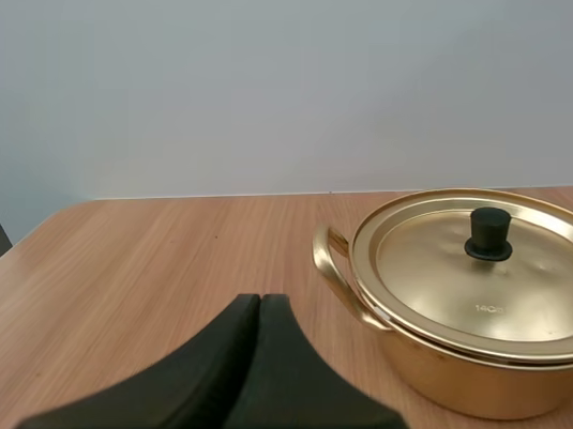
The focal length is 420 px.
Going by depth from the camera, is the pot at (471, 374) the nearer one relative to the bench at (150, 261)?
Yes
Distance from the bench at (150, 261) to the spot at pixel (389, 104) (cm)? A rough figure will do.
29
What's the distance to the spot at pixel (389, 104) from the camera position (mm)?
438
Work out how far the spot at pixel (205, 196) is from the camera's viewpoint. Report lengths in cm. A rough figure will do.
52
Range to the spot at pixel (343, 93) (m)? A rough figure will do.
0.44
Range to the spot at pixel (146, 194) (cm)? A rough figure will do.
53
